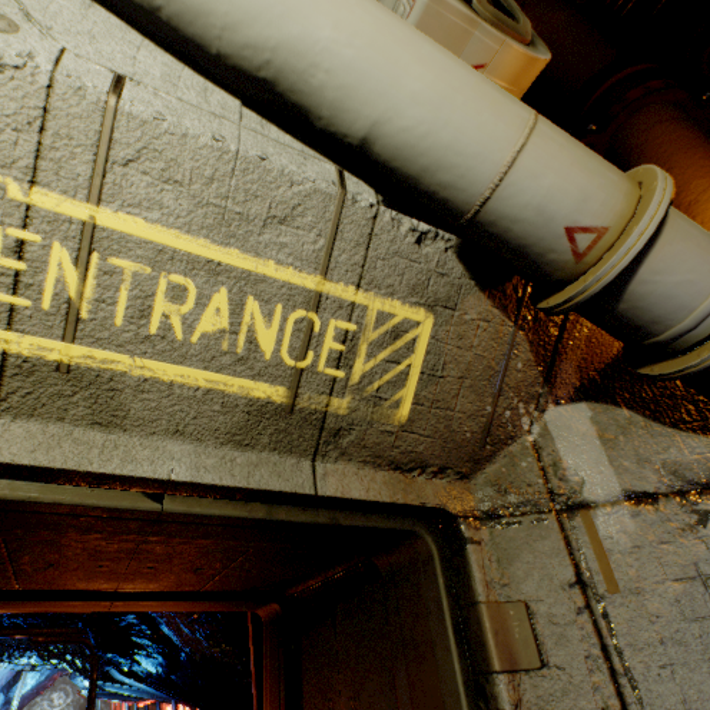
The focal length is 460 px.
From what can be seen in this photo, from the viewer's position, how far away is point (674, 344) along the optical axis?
1.41m

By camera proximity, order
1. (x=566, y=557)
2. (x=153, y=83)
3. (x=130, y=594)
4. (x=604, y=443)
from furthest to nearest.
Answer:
(x=130, y=594) → (x=604, y=443) → (x=566, y=557) → (x=153, y=83)

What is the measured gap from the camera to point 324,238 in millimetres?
1358

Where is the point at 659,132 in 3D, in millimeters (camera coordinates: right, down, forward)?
(1975, -1436, 3291)

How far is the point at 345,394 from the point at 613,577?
1.03 m

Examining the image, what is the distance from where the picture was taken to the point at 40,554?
1586 millimetres

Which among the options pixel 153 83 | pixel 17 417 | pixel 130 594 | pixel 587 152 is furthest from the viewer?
pixel 130 594

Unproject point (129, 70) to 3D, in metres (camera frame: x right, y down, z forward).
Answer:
(-0.57, -0.71, 1.19)

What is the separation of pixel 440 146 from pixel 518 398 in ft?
3.11

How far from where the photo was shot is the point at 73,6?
1234mm

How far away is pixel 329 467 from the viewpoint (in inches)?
56.5

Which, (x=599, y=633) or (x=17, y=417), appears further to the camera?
(x=599, y=633)

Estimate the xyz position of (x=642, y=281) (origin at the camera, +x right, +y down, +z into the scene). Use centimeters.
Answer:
(78, -19, 133)

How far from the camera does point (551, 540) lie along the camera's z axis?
5.08 ft

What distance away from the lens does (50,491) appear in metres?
1.10

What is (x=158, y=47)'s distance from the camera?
132 centimetres

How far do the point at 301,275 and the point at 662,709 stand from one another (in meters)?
1.58

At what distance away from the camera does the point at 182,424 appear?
4.04 feet

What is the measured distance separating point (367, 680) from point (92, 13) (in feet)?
8.04

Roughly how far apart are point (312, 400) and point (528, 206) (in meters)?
0.80

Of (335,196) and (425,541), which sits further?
(425,541)

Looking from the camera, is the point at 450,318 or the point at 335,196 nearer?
the point at 335,196

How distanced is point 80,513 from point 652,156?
379 cm
